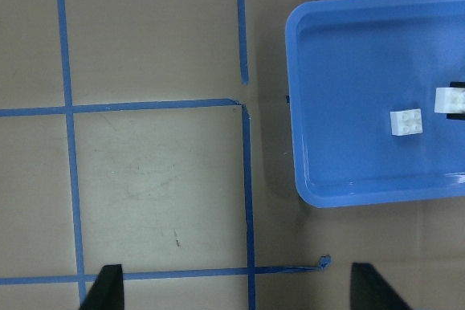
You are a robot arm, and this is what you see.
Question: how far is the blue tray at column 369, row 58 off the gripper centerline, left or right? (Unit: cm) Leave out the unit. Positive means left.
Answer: -20.1

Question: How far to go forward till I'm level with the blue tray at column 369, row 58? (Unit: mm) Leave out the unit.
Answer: 351

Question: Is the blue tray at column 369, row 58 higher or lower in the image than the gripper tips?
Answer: higher

